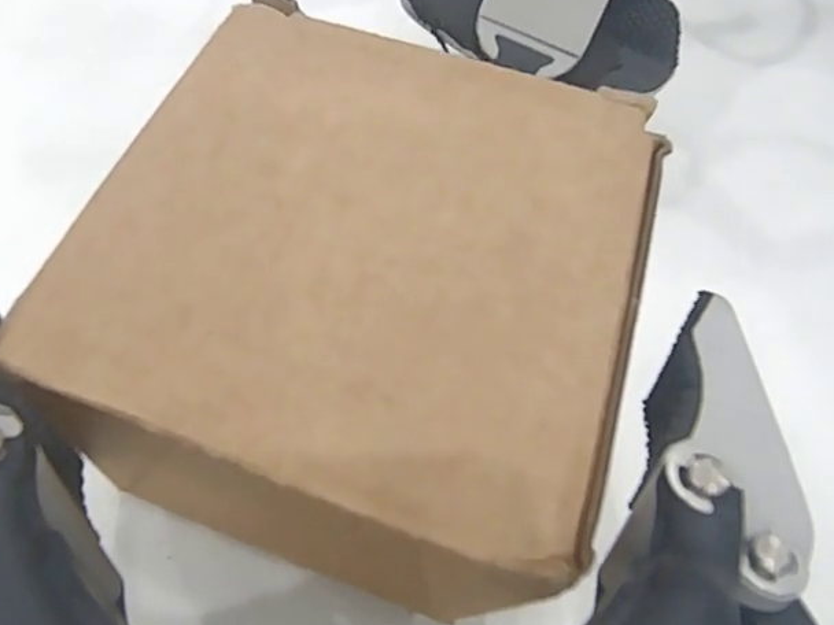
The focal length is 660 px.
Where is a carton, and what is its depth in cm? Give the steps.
Position in the image: (343, 299)
Endpoints: (66, 233), (623, 384)
Apparent size = √((623 − 66)² + (384 − 233)²) = 577 px
Real size ≈ 8.4 cm
Distance from the camera = focal length × real size ÷ apparent size = 660 × 8.4 ÷ 577 = 9.6 cm
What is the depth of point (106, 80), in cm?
22.4
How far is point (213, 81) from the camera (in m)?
0.119
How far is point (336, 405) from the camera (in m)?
0.086
